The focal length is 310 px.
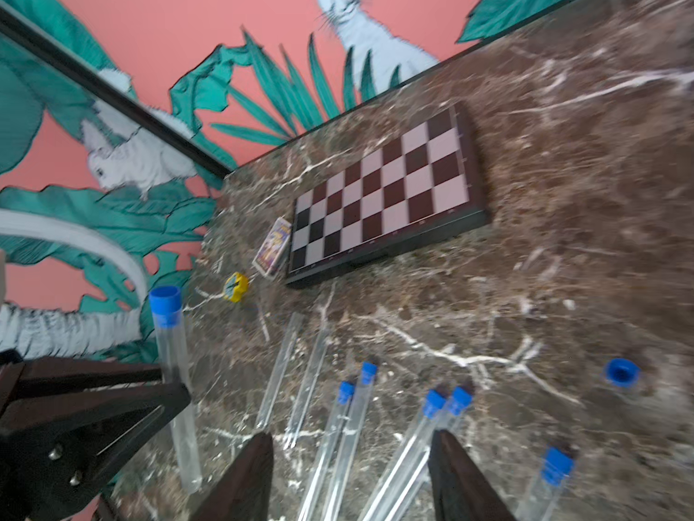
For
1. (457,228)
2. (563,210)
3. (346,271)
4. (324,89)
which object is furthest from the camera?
(324,89)

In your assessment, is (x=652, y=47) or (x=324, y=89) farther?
(x=324, y=89)

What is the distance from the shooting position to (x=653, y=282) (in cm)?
21.8

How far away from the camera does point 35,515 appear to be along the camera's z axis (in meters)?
0.144

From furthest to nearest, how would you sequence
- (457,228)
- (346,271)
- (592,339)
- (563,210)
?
(346,271) > (457,228) > (563,210) > (592,339)

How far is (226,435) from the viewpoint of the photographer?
442mm

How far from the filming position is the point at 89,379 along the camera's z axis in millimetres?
180

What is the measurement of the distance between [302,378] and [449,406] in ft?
0.642

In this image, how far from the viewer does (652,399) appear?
197mm

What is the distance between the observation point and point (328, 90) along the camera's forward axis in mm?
568

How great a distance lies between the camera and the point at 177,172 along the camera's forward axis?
2.575 ft

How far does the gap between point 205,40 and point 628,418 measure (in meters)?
0.698

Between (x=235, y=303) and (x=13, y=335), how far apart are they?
391 mm

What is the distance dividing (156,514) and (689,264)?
69.8cm

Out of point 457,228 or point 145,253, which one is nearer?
point 457,228

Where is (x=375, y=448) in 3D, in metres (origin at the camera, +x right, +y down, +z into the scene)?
(0.027, 0.171, 0.298)

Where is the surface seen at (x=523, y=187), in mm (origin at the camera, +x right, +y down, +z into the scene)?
(171, -65, 304)

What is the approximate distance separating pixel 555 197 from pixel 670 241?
0.274ft

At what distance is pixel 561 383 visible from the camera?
0.750 ft

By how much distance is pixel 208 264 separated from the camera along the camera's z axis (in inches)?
27.35

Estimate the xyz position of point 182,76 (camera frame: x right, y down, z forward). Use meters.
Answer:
(-0.322, -0.333, 0.614)

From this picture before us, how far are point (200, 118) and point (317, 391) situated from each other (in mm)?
630

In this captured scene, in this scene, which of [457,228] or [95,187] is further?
[95,187]
